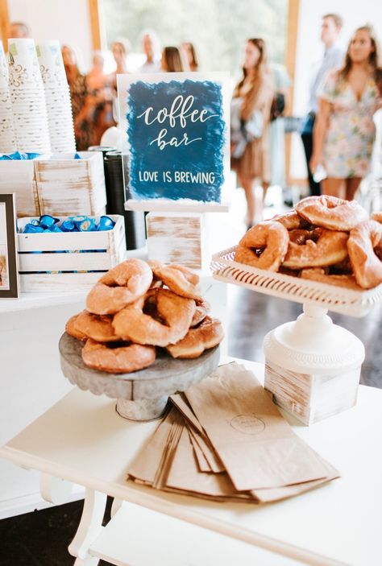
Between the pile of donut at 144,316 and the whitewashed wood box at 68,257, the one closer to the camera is the pile of donut.
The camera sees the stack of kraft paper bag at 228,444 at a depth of 1.14 m.
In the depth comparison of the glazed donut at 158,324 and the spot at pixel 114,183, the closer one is the glazed donut at 158,324.
